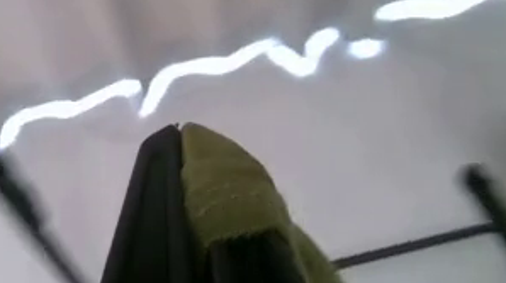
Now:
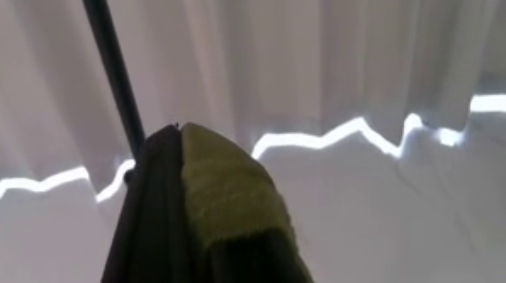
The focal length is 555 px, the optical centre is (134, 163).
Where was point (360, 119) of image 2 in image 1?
[265, 39]
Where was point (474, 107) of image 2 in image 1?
[383, 13]
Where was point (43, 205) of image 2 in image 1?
out of view
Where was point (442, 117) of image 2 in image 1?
[351, 25]
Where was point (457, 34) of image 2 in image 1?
out of view
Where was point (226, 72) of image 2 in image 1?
out of view
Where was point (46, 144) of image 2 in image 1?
out of view
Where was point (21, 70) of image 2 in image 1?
out of view
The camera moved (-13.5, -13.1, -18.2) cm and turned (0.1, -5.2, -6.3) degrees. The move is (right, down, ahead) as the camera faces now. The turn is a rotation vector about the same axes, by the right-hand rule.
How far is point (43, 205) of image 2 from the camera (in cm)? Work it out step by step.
In image 1: out of view, so can't triangulate
Depth by eye ≈ 160.6 cm
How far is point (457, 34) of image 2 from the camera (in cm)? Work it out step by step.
In image 1: out of view, so can't triangulate
Depth by eye ≈ 124.2 cm
